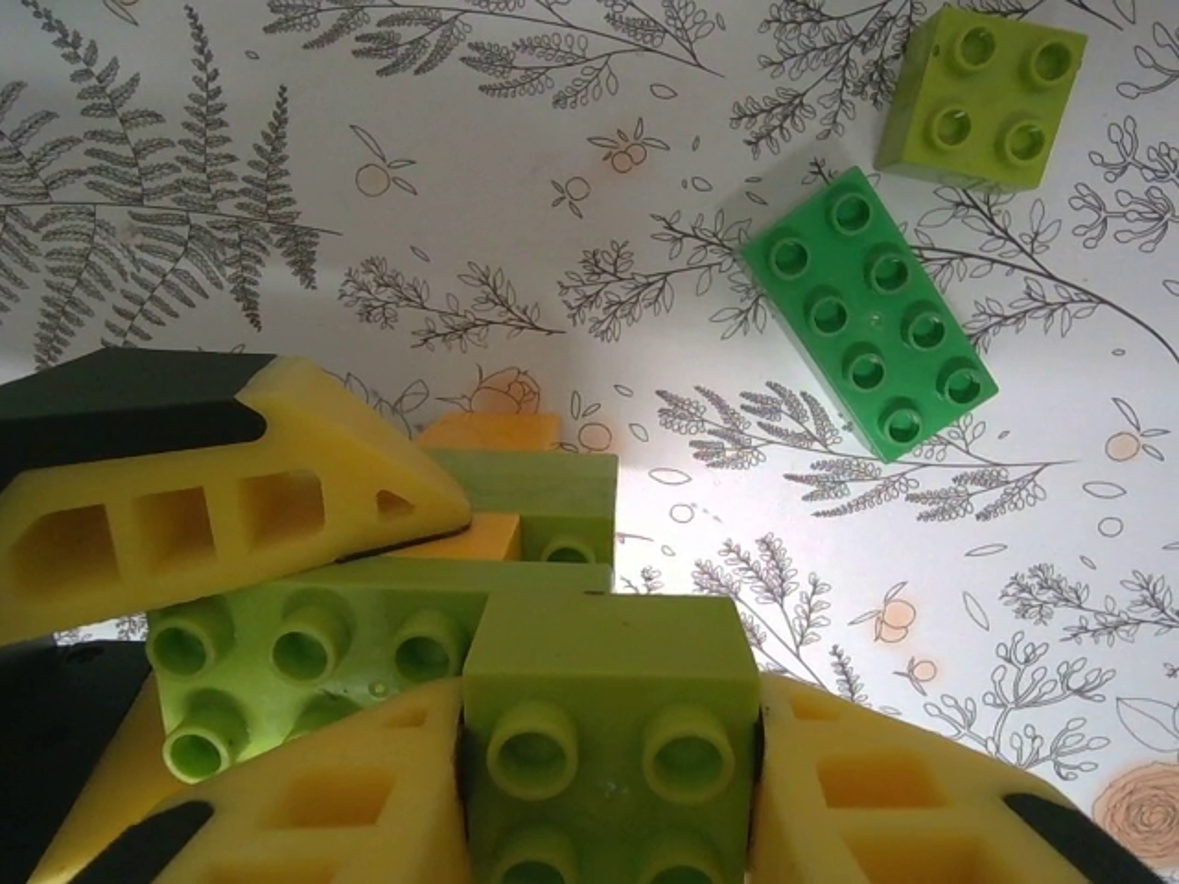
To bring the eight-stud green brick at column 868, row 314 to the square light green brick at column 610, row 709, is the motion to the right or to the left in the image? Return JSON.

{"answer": "left"}

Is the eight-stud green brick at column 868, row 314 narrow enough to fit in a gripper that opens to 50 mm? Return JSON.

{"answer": true}

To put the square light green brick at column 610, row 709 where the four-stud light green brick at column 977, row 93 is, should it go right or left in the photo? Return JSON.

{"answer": "right"}

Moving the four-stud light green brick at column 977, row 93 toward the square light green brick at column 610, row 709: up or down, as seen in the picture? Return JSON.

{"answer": "down"}

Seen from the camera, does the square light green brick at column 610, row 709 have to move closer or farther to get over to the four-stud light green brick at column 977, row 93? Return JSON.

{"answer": "farther"}

